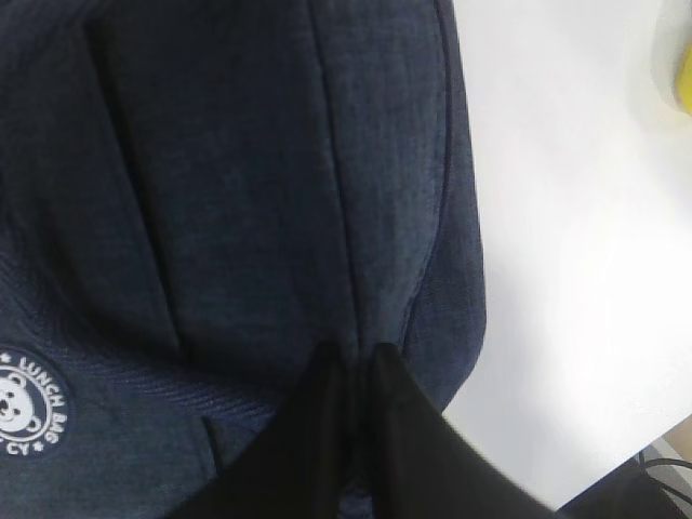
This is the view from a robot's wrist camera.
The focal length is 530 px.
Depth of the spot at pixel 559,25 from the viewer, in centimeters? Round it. 32
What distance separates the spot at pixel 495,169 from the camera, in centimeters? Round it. 32
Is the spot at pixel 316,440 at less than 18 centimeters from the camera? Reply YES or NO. YES
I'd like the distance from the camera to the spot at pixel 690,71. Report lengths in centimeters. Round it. 33
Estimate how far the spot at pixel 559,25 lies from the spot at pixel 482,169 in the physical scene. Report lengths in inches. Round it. 4
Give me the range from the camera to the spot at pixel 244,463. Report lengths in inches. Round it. 3
